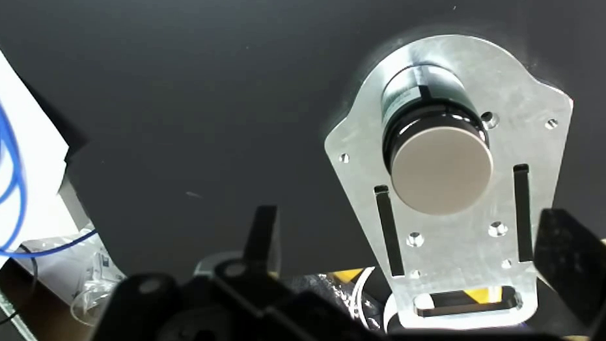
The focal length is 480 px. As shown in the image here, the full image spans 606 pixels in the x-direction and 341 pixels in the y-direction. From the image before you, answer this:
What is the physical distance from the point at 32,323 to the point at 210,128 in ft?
2.885

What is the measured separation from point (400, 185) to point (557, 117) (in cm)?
16.8

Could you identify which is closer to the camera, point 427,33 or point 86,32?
point 427,33

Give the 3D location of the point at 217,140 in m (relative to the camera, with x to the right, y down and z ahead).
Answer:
(-0.075, -0.027, 0.424)

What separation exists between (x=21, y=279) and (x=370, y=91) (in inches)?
39.97

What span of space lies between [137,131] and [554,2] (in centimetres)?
35.2

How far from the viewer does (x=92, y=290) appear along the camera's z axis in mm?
1036

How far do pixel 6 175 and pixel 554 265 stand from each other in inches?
20.33

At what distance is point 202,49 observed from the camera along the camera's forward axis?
1.276ft

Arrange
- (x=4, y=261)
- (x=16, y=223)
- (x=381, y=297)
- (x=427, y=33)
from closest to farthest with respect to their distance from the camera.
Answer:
(x=427, y=33)
(x=16, y=223)
(x=4, y=261)
(x=381, y=297)

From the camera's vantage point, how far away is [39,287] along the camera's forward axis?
112.1cm

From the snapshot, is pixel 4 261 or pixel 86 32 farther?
pixel 4 261

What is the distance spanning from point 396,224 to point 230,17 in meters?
0.220

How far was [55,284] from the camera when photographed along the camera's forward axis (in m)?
1.121

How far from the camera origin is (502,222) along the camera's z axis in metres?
0.401

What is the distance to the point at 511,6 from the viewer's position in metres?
0.340

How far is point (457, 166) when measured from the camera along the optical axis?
0.256 metres

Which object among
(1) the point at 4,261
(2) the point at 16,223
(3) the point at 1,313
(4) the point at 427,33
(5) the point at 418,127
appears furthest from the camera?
(3) the point at 1,313

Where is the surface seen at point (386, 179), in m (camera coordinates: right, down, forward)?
(0.070, 0.008, 0.397)

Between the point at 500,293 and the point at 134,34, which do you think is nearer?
the point at 134,34

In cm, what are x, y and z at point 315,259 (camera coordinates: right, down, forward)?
(1.2, 8.8, 47.1)

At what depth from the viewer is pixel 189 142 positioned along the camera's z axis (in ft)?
1.411

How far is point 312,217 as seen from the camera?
44.8 centimetres
